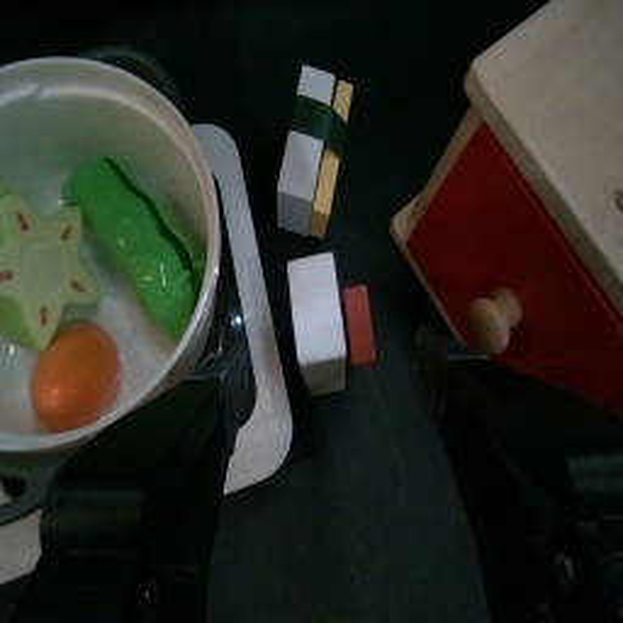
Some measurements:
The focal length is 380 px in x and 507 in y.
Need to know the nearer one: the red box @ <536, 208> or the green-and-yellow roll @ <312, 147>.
I'd say the red box.
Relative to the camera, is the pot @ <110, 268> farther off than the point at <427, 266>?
Nope.
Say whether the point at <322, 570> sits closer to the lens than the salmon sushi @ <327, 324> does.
Nope.
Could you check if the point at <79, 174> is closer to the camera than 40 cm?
Yep.
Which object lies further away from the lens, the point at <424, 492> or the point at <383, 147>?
It's the point at <383, 147>.
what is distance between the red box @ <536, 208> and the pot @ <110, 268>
I'd say 19.4 cm.
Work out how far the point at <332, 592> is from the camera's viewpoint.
Around 19.6 cm.
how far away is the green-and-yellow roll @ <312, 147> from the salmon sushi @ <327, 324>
9.6 cm
